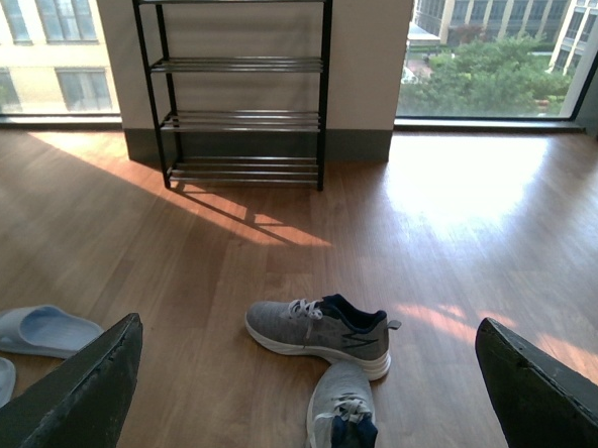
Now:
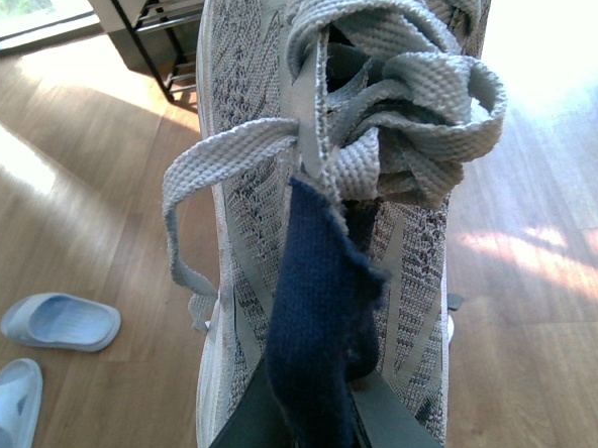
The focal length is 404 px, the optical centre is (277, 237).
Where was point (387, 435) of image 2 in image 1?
on the gripper
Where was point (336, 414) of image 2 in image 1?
on the gripper
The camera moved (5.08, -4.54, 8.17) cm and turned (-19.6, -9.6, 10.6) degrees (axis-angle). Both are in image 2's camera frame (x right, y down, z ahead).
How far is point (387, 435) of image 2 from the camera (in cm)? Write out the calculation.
In image 1: it moves with the camera, so can't triangulate
Estimated depth ≈ 6.1 cm
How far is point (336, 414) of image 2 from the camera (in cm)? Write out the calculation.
In image 1: it moves with the camera, so can't triangulate
Estimated depth ≈ 6.2 cm
